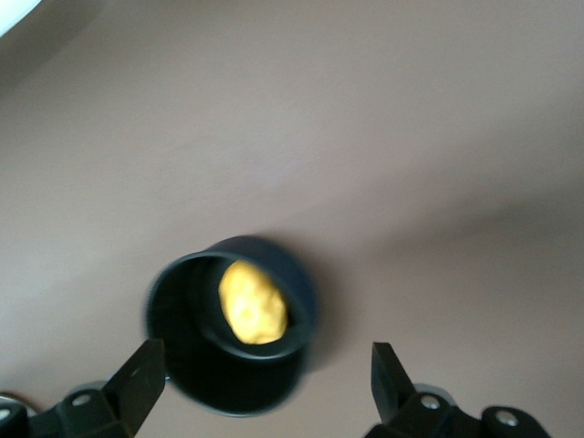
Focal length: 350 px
> Let me check the distance from the pot at (196, 364) to point (331, 203). I need it in cm. A rough figure will do.
Around 22 cm.
> Let me check the distance from point (531, 76) to point (461, 310). I need it in cm. A rough figure will do.
Around 22 cm.
> Let me check the distance from point (114, 265) to point (75, 172). I need it in cm. A rough figure will do.
Around 12 cm.
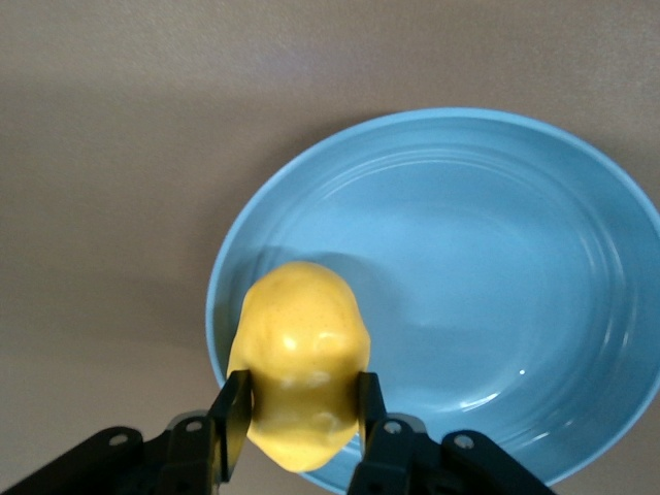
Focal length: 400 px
> Let me check the distance from the potato at (300, 361) to point (164, 138). I need it in cm. A rough figure will do.
Around 11 cm.
> Let me check the distance from point (357, 43) to point (58, 194). I need it in cm. A rough figure will do.
Around 15 cm.
> Let me check the distance from point (155, 396) to point (410, 114). I need it in cm. A rough figure will do.
Around 20 cm.
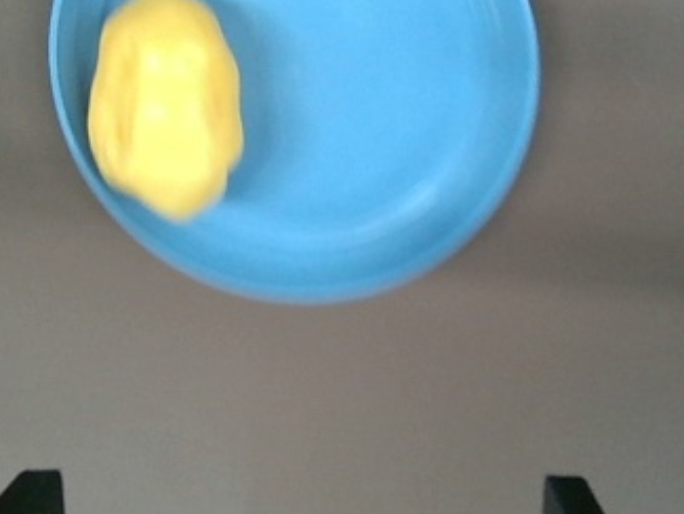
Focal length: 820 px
> Let me check the distance from point (384, 481) to the plate at (400, 28). I need it in cm. A rough figure will do.
Around 24 cm.
> Let me check the distance from point (607, 11) to the potato at (167, 100). I need it in cm. A rough figure will do.
Around 18 cm.
> Let me check the distance from point (135, 140) to point (268, 74). I need it in cm. A rough figure will do.
Around 7 cm.
